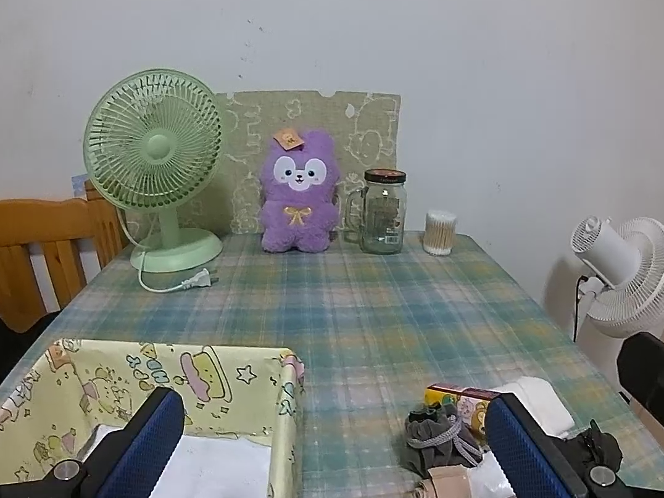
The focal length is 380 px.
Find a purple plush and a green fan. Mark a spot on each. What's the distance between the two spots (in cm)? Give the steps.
Purple plush: at (298, 199), depth: about 62.7 cm
Green fan: at (153, 161), depth: about 46.5 cm
Offset in the image plane: about 19.2 cm
Depth offset = 62.7 - 46.5 = 16.2 cm
Total distance = sqrt(offset in the image plane^2 + depth offset^2) = sqrt(19.2^2 + 16.2^2) = 25.1 cm
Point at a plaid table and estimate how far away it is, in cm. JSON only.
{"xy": [391, 322], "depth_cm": 46.5}
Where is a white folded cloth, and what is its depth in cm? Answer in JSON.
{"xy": [543, 405], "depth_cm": 29.3}
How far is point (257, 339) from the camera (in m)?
0.427
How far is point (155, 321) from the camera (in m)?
0.451
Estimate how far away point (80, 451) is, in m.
0.238
